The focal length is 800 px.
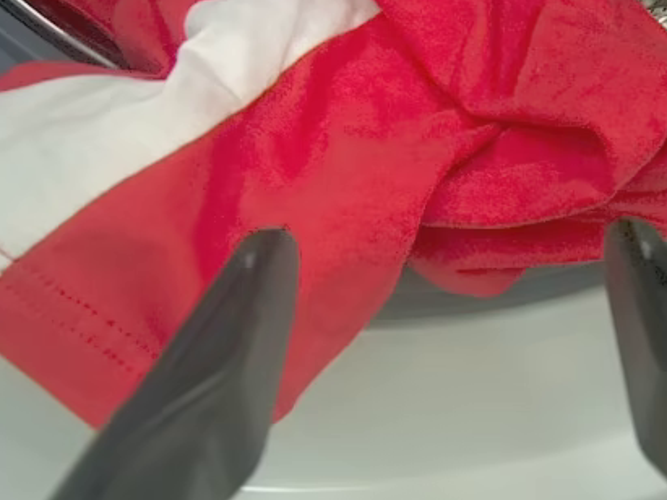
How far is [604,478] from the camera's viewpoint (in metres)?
0.264

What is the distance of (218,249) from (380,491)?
134mm

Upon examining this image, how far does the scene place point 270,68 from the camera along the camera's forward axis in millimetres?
180

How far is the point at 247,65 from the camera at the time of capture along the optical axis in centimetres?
17.8

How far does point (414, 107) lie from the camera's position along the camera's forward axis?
6.94 inches

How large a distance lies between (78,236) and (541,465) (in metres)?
0.170

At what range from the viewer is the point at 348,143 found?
6.70 inches

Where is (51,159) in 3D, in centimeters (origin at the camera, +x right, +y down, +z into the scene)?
(-5.6, -1.9, 16.8)

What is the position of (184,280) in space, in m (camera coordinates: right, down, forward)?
(-0.029, 0.005, 0.169)

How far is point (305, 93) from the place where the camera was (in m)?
0.178

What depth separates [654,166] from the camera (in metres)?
0.164

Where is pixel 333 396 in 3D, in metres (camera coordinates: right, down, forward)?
(0.000, 0.042, 0.251)

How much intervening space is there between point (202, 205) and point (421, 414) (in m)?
0.118

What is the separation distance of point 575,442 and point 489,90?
0.141 m

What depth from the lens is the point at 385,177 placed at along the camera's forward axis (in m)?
0.165

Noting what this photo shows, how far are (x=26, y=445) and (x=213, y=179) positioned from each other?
120 millimetres

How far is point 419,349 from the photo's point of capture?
241mm

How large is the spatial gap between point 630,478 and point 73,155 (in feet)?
0.648
